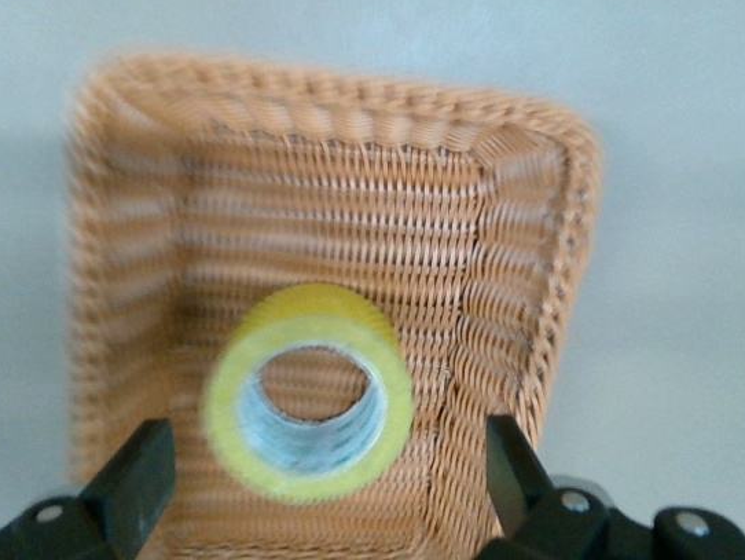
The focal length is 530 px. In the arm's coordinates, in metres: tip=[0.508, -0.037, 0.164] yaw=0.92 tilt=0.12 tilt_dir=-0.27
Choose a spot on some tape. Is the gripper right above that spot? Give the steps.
Tape: pixel (312, 311)
Where the gripper would land: (332, 273)
Error right in the image ≈ -0.010 m
Error up in the image ≈ -0.005 m
Image right, in the arm's axes = (cos(yaw), sin(yaw)) = (cos(0.92), sin(0.92)) = (0.606, 0.796)
Image up, in the arm's axes = (-sin(yaw), cos(yaw)) = (-0.796, 0.606)
Move = error right × image right + error up × image up = -0.010 × (0.606, 0.796) + (-0.005) × (-0.796, 0.606) = (-0.002, -0.011) m
Goal = tip + move = (0.508, -0.037) + (-0.002, -0.011) = (0.506, -0.048) m
Distance to move = √((-0.002)² + (-0.011)²) = 0.011 m
Lined up (within 0.02 m)? 0.011 < 0.02, so yes
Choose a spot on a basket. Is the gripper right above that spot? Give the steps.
Basket: pixel (334, 108)
Where the gripper would land: (332, 273)
Error right in the image ≈ 0.004 m
Error up in the image ≈ 0.096 m
Image right, in the arm's axes = (cos(yaw), sin(yaw)) = (cos(0.92), sin(0.92)) = (0.606, 0.796)
Image up, in the arm's axes = (-sin(yaw), cos(yaw)) = (-0.796, 0.606)
Move = error right × image right + error up × image up = 0.004 × (0.606, 0.796) + 0.096 × (-0.796, 0.606) = (-0.074, 0.061) m
Goal = tip + move = (0.508, -0.037) + (-0.074, 0.061) = (0.434, 0.024) m
Distance to move = √((-0.074)² + 0.061²) = 0.096 m
Lined up (within 0.02 m)? 0.096 ≥ 0.02, so no
